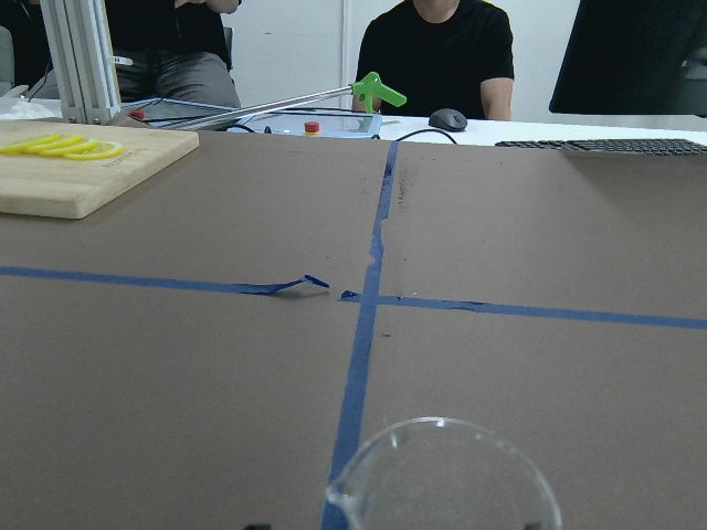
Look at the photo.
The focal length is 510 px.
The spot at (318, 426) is 0.0 cm above the table.
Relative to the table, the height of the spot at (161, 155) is 1.6 cm.
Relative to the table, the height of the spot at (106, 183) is 1.7 cm.
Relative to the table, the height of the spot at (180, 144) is 1.7 cm.
